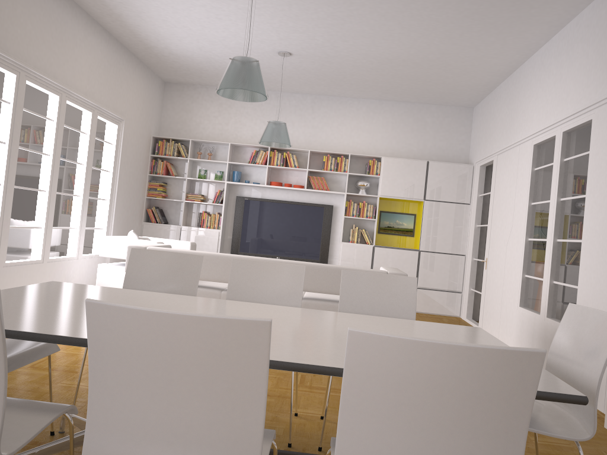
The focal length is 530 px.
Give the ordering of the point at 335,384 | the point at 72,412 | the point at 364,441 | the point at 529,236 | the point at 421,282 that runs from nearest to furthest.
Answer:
the point at 364,441, the point at 72,412, the point at 335,384, the point at 529,236, the point at 421,282

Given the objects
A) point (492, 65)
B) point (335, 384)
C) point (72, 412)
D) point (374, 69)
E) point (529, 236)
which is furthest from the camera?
point (374, 69)

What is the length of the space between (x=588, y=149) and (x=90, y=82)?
5.65m

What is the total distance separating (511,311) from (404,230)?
116 inches

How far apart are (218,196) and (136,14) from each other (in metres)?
3.36

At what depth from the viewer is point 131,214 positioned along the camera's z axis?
27.3 feet

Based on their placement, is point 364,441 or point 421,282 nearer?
point 364,441

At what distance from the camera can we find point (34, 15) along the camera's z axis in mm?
5290

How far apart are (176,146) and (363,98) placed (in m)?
3.29

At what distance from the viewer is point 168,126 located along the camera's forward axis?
9.23 meters

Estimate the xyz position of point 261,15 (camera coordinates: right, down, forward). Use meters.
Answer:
(-0.47, -2.26, 5.88)

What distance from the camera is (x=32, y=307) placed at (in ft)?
7.15

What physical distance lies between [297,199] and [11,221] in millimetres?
4645

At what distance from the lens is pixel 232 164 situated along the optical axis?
9.02m

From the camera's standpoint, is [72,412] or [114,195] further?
[114,195]

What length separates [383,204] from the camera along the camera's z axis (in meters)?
8.88

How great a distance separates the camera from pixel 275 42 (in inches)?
264

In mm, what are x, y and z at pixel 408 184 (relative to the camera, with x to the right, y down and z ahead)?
(1705, -521, 8566)

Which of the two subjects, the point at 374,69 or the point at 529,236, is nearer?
the point at 529,236

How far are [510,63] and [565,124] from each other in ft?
5.88

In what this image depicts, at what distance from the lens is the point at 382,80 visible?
7.86 metres

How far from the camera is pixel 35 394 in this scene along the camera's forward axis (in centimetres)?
318

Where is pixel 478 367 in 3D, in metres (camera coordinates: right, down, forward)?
(0.41, 0.36, 1.24)
